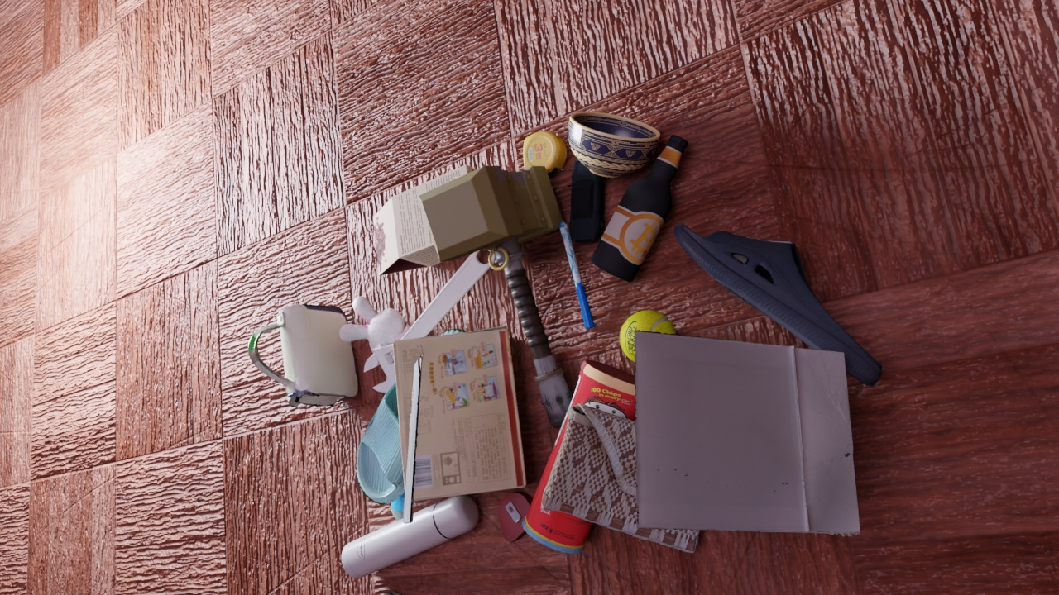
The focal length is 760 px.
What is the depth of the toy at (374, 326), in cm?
113.6
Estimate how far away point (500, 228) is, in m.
0.904
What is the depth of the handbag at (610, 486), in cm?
84.1
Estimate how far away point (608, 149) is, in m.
0.908
